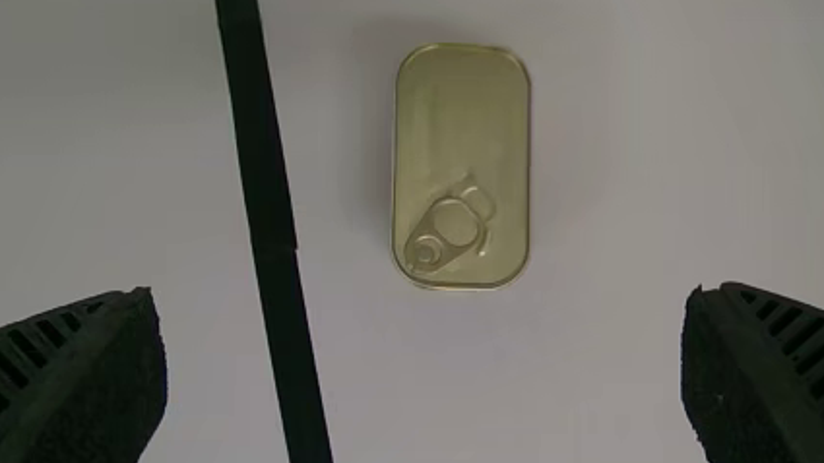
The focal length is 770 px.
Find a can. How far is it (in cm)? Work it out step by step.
Position in the image: (462, 93)
Edge pixels: (459, 287), (462, 45)
Size in the image = √((462 - 459)² + (287 - 45)²) = 242 px
Physical size ≈ 9.9 cm
Depth = focal length · physical size / size in the image = 770 · 9.9 / 242 = 31.5 cm
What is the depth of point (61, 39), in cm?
33.8
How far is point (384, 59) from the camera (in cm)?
35.6
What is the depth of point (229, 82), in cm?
34.6
